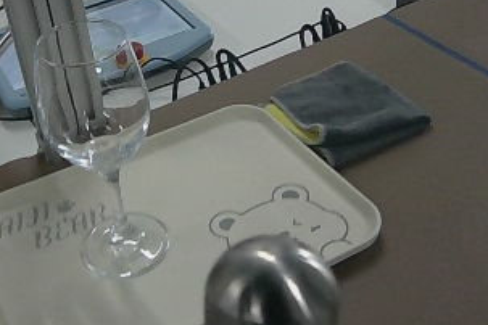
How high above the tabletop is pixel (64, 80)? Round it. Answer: 0.18 m
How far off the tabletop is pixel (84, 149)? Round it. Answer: 0.13 m
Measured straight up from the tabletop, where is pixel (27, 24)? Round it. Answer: 0.15 m
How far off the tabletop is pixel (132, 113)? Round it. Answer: 0.15 m
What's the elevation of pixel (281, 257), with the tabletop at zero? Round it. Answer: 0.34 m
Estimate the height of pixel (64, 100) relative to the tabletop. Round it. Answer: 0.17 m
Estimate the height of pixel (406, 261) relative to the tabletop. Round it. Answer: 0.00 m
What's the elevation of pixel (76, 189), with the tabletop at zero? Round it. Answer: 0.00 m
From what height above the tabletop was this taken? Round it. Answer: 0.44 m
